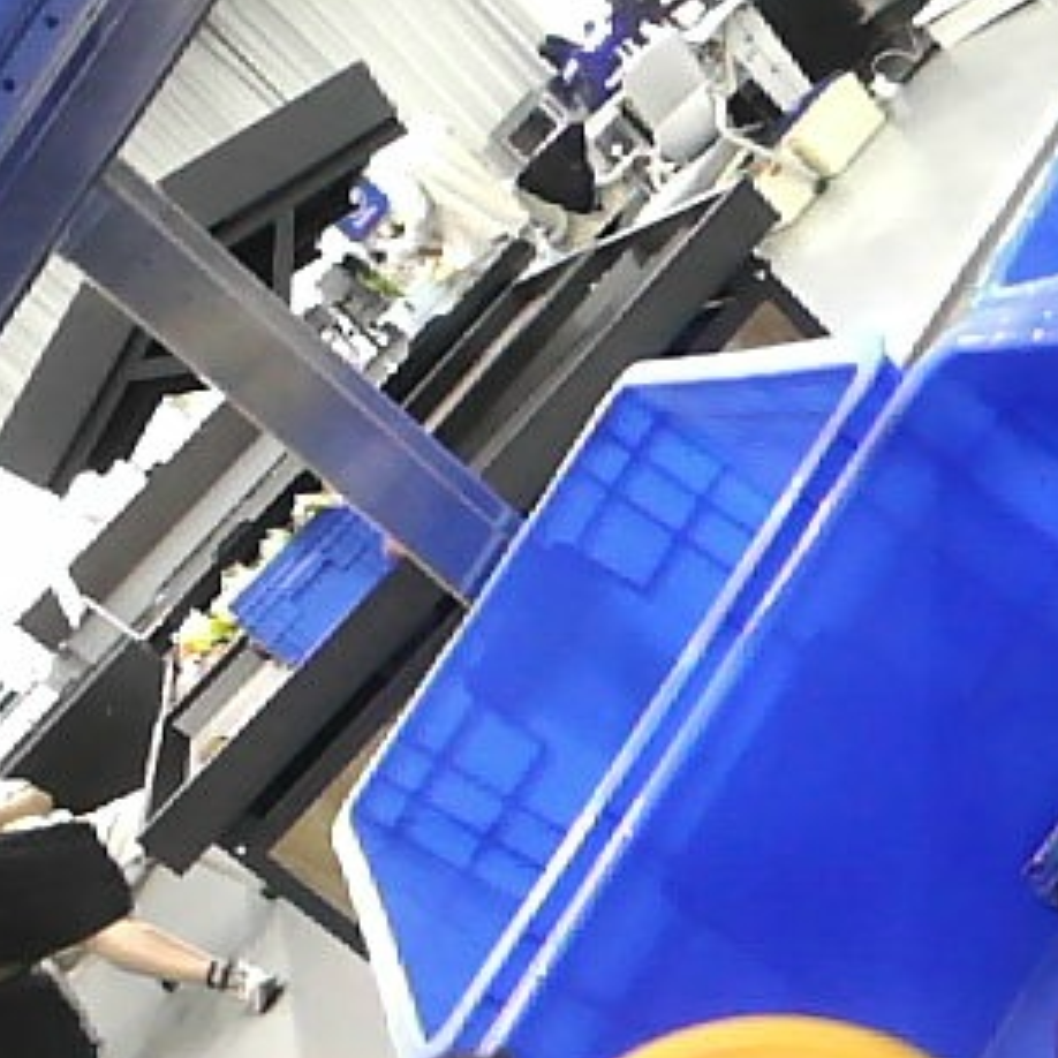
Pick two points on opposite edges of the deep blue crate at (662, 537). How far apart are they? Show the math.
Actual size ≈ 31.8 cm
Edges: (383, 965), (783, 347)
Size in pixels = √((783 − 383)² + (965 − 347)²) = 736 px
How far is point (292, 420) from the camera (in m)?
0.994
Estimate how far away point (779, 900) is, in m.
0.573
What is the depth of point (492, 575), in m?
1.044
